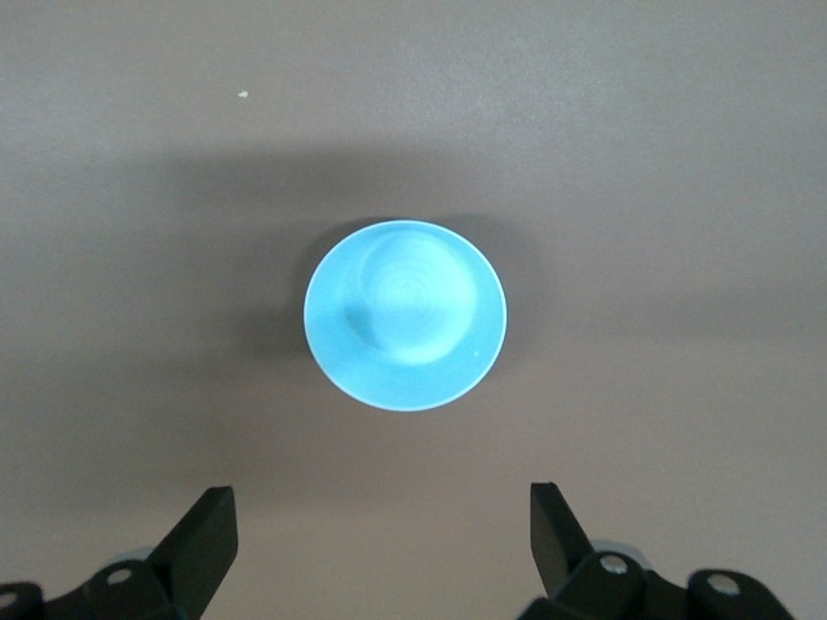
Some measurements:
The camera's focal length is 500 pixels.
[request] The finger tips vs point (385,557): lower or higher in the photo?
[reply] higher
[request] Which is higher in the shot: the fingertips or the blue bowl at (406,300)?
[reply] the blue bowl at (406,300)
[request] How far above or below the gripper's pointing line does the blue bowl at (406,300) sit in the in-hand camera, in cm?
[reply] 4.7 up
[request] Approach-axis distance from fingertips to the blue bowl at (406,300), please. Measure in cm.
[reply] 18.4
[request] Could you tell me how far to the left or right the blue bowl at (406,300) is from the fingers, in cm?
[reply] 0.5 right
